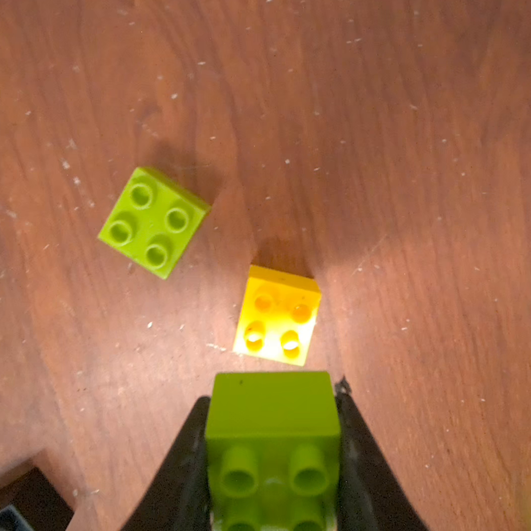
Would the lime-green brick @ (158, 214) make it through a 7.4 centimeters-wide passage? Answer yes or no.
yes
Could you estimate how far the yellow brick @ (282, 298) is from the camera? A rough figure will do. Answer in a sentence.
In this image, the depth of the yellow brick @ (282, 298) is roughly 14 centimeters.
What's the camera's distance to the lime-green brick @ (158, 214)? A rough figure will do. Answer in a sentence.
The lime-green brick @ (158, 214) lies at roughly 13 centimeters from the camera.
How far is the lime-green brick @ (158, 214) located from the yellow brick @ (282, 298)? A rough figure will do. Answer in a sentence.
In the real scene, the lime-green brick @ (158, 214) and the yellow brick @ (282, 298) are separated by 6 centimeters, point to point.
